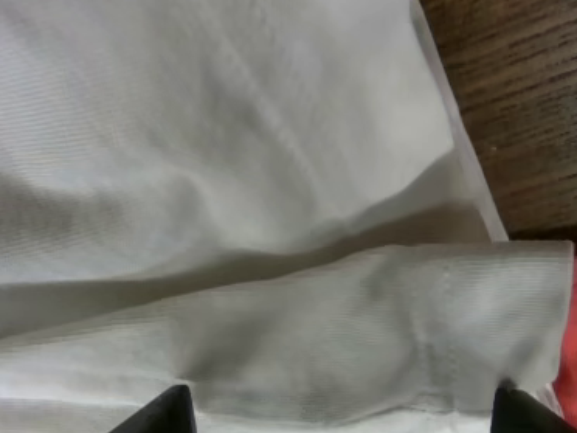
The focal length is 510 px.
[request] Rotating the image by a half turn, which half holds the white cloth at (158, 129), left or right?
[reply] Right.
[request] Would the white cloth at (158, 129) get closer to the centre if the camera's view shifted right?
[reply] No.
